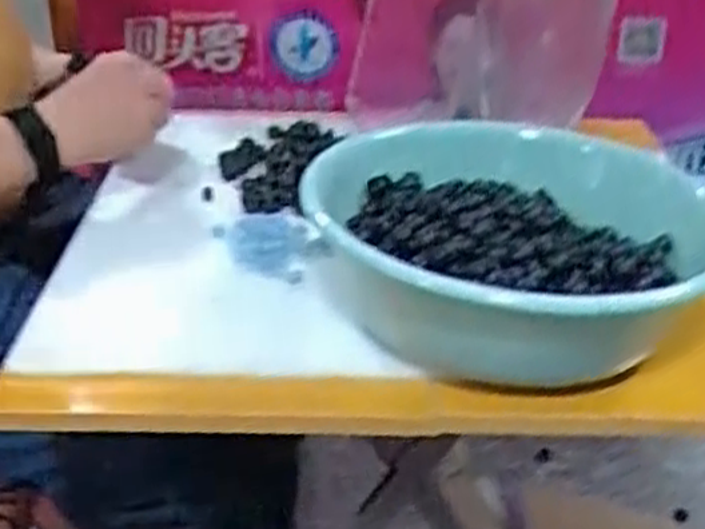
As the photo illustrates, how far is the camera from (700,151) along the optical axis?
147.9 cm

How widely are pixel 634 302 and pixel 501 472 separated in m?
0.892

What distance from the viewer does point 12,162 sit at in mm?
897

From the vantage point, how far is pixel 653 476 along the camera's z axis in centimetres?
141.2

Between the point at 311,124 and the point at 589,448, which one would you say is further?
the point at 589,448

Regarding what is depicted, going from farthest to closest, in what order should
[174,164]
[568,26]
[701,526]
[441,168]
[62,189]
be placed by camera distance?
[701,526] > [568,26] > [174,164] > [62,189] > [441,168]

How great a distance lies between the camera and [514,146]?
2.665 feet

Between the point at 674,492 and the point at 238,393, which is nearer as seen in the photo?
the point at 238,393

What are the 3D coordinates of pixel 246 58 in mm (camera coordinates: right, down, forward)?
(-179, -348, 1650)

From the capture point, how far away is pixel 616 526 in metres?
1.417

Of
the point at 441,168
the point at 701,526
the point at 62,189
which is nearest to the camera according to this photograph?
the point at 441,168

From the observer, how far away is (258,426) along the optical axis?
656mm

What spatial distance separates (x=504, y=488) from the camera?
4.702ft

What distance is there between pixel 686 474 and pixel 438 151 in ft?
2.738

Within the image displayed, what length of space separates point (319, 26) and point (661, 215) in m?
0.904

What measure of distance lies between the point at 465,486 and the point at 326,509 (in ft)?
1.104

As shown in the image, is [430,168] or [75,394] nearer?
[75,394]

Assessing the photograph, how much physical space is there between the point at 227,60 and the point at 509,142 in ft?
3.098

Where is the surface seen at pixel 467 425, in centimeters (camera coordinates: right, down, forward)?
(7.9, 11.0, 66.4)

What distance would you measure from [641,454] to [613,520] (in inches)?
4.11

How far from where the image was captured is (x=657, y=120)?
1.454 meters

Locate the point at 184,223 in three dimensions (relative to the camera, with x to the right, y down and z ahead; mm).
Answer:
(-172, -42, 1006)

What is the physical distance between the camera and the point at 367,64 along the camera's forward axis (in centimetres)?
137.4
